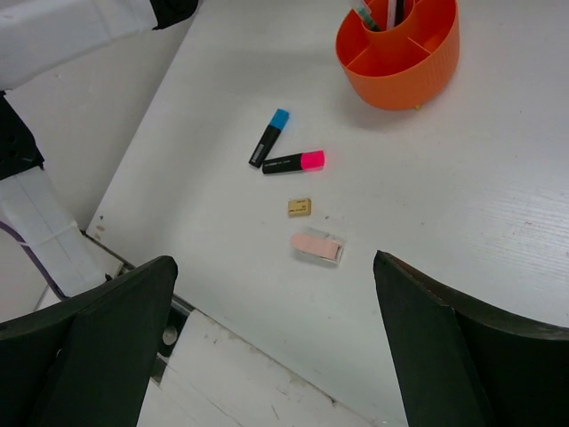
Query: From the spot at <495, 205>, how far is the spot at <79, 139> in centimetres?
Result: roughly 76.7 cm
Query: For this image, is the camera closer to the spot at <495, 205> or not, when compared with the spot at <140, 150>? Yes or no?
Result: yes
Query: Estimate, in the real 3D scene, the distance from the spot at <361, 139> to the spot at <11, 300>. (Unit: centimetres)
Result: roughly 77.6 cm
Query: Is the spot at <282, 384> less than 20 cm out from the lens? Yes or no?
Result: no
